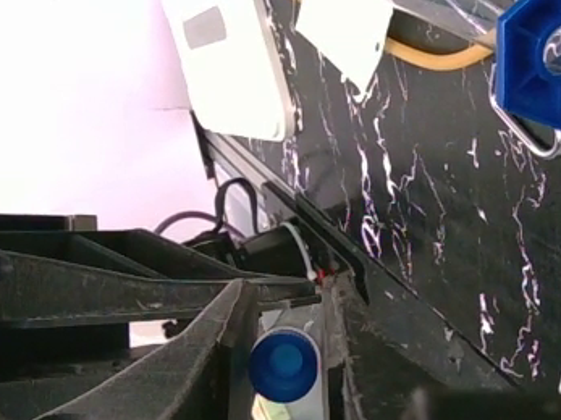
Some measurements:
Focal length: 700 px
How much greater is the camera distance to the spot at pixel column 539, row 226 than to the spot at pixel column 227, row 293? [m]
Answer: approx. 0.187 meters
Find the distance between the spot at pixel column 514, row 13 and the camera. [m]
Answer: approx. 0.215 meters
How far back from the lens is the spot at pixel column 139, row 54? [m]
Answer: approx. 0.826 meters
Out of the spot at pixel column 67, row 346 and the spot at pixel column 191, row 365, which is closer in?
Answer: the spot at pixel column 191, row 365
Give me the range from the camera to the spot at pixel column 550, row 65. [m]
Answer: approx. 0.231 meters
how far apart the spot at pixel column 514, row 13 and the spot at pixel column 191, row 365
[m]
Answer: approx. 0.169 meters
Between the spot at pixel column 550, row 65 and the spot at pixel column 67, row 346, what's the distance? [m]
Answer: approx. 0.177 meters
